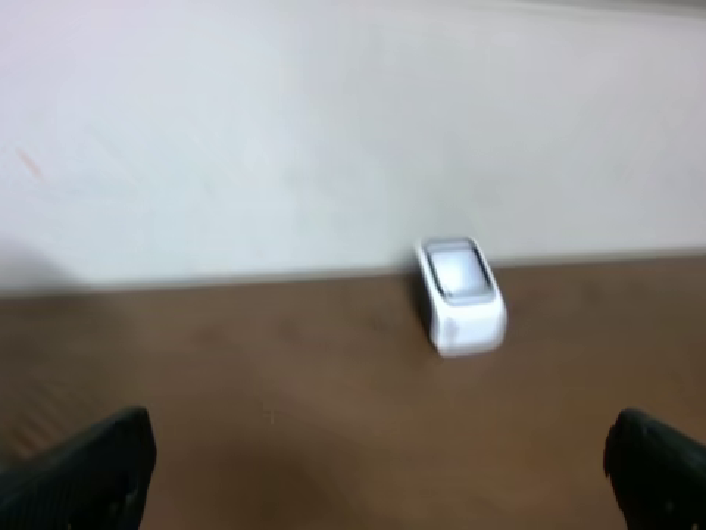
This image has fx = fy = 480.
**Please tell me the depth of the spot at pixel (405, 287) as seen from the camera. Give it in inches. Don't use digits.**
Twenty-six inches

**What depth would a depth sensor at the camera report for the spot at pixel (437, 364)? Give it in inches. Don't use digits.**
Twenty-two inches

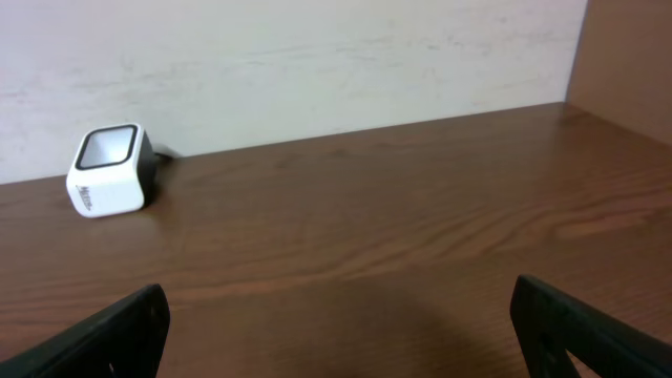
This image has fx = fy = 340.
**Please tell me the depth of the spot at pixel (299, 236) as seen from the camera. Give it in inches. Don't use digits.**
Fifteen inches

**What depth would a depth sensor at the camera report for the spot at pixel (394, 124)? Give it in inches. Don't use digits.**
Twenty-five inches

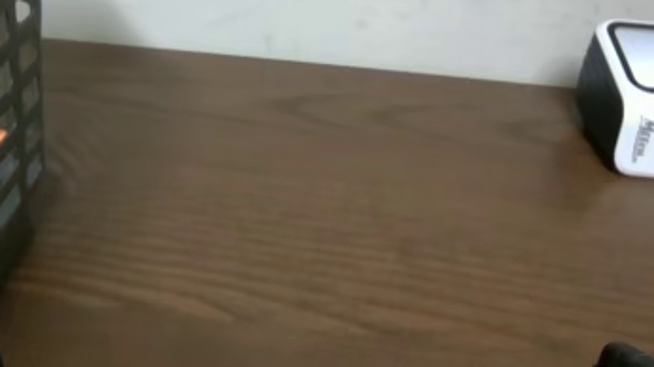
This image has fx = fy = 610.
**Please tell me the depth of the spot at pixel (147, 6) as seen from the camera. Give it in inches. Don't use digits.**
Twenty-three inches

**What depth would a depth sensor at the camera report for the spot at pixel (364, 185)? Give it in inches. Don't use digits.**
Seventeen inches

